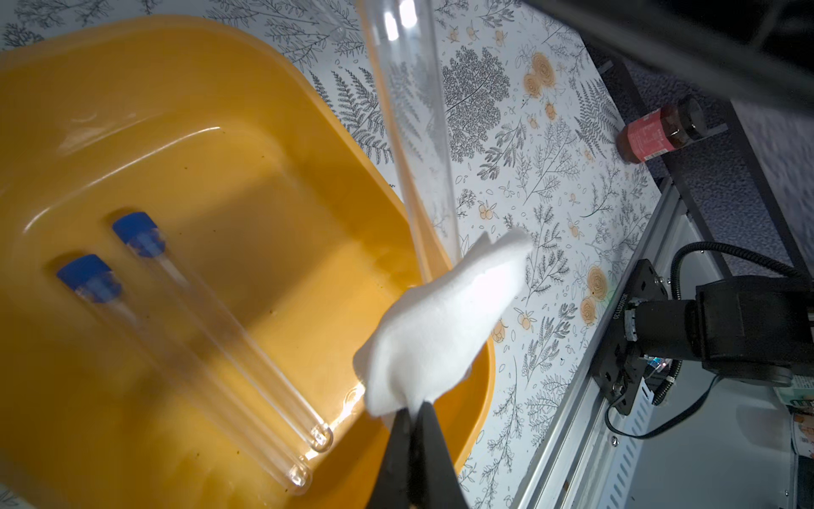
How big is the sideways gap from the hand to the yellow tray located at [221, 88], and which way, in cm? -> 10.3 cm to the left, approximately.
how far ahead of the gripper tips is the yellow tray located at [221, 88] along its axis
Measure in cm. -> 11.4 cm more.
